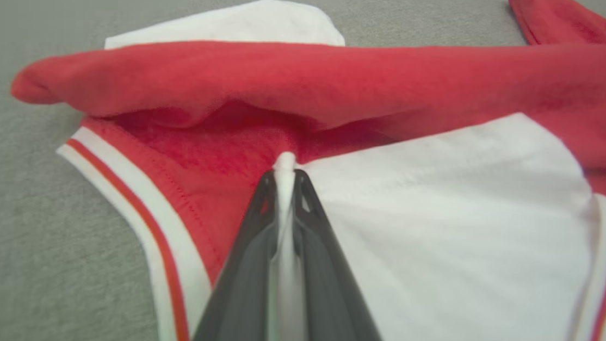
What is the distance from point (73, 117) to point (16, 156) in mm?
28

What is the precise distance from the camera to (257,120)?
11.2 centimetres

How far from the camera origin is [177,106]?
98 mm

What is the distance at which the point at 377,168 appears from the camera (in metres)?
0.108

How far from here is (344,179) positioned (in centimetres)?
10.6

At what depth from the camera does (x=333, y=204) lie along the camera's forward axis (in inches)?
3.98

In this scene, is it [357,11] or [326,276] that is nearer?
[326,276]

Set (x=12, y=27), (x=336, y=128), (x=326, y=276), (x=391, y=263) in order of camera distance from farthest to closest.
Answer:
(x=12, y=27) > (x=336, y=128) > (x=391, y=263) > (x=326, y=276)

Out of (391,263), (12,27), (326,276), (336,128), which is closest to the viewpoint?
(326,276)

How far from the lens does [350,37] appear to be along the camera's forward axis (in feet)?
0.558

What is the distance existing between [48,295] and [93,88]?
0.073 m

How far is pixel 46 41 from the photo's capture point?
0.535 ft

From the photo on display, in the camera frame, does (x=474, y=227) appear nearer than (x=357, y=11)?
Yes

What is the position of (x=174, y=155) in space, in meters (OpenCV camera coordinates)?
(-0.054, -0.006, 0.109)

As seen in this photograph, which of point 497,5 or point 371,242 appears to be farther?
point 497,5

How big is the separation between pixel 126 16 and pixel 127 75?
0.143m

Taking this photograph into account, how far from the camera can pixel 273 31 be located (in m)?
0.140

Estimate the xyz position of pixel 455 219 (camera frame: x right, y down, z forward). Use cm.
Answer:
(5.6, 1.8, 10.0)

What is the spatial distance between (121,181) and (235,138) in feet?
0.155

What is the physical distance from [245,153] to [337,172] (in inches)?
1.53

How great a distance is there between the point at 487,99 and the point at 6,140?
0.215 m

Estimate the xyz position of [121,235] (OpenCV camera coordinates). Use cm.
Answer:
(-6.5, 2.3, 9.3)

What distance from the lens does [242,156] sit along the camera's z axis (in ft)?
0.360
